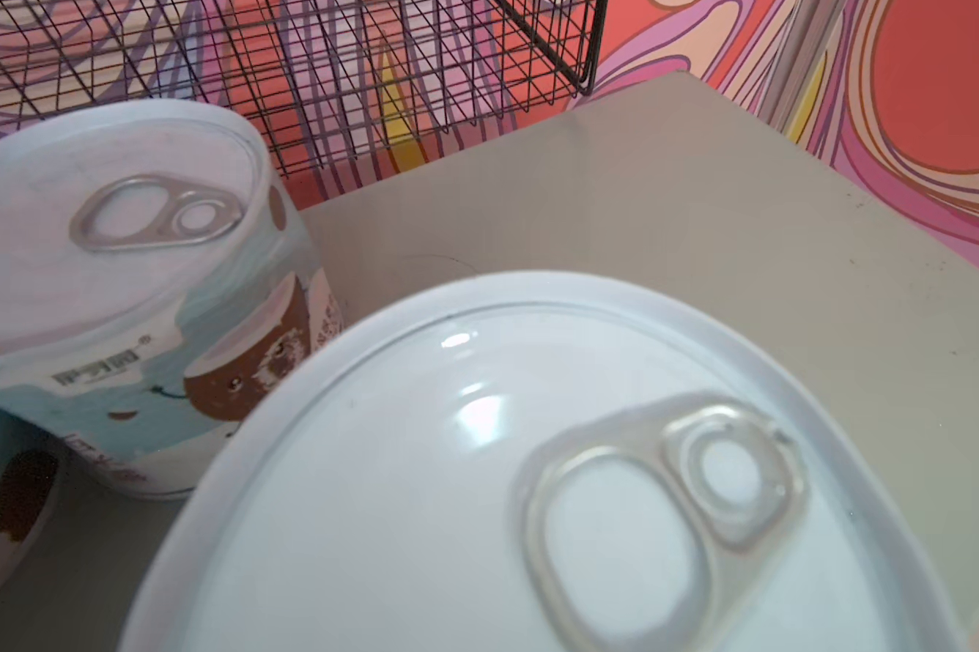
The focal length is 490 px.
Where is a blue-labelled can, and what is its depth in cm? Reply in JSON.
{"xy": [74, 280], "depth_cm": 9.5}
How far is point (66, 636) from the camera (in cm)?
11.0
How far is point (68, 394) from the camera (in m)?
0.09
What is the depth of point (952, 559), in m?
0.12
